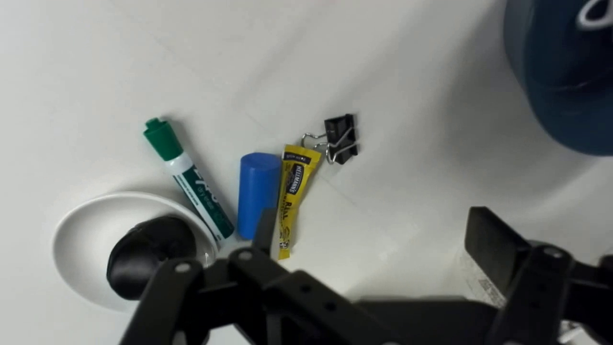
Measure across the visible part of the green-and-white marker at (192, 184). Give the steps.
Real size ≈ 10.2 cm
Edge pixels: (150, 119), (227, 238)
Size in pixels = √((227 - 150)² + (238 - 119)²) = 142 px
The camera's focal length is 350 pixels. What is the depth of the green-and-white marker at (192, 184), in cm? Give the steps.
Depth = focal length × real size / size in pixels = 350 × 10.2 / 142 = 25.1 cm
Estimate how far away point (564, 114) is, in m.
0.251
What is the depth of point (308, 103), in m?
0.250
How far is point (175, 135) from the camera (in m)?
0.246
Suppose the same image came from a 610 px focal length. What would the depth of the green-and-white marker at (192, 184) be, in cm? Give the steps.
Depth = focal length × real size / size in pixels = 610 × 10.2 / 142 = 43.8 cm
